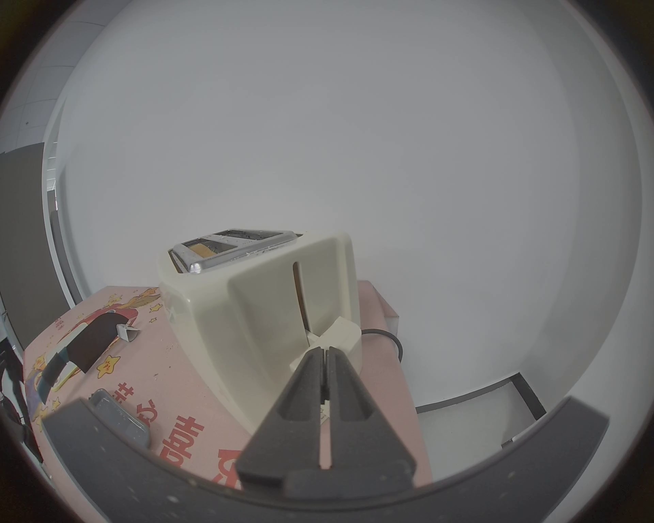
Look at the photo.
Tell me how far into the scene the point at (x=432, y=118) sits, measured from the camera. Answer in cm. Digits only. 24.9
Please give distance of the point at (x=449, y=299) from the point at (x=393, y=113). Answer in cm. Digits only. 41.9
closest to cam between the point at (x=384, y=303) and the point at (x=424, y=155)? point at (x=424, y=155)
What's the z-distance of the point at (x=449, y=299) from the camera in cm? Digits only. 36.8
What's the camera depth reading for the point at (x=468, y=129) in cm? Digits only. 24.4
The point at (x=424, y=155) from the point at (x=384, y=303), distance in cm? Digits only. 31.3
